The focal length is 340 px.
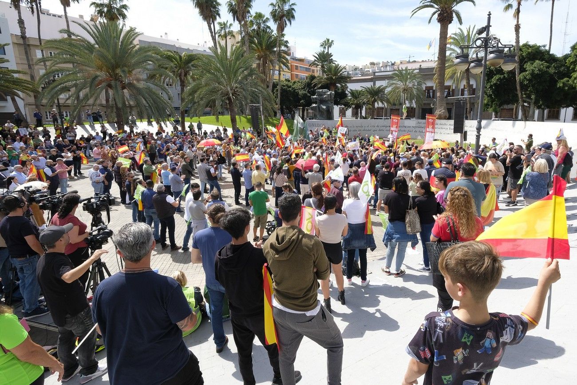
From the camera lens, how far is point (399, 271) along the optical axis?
5.78 metres

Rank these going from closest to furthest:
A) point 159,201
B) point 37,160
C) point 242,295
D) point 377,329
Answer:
point 242,295
point 377,329
point 159,201
point 37,160

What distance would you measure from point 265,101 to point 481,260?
99.5 feet

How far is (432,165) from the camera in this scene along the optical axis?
10.5 metres

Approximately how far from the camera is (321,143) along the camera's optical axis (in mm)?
18125

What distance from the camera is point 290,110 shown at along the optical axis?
59.1 metres

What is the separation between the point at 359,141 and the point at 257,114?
8244 millimetres

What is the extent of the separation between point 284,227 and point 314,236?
0.26 m

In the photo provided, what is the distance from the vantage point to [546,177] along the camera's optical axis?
7.63 meters

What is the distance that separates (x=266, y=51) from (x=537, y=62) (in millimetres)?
30379

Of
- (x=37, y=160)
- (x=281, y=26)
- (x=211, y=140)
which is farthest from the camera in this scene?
(x=281, y=26)

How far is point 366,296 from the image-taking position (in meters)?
5.10

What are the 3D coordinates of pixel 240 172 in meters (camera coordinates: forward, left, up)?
(11.75, 1.67, 0.68)

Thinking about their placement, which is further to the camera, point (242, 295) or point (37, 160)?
point (37, 160)

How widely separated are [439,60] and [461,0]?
433cm

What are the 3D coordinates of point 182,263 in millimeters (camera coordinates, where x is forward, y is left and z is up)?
(7297, 2294, -1533)

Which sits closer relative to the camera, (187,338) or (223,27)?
(187,338)

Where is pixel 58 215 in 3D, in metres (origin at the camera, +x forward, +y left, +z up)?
(4.40, 2.99, -0.30)

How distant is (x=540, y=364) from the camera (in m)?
3.05

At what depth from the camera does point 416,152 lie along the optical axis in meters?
12.5

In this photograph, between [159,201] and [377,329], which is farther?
[159,201]

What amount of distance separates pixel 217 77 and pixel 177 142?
28.4 feet

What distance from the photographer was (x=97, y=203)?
5.14 m
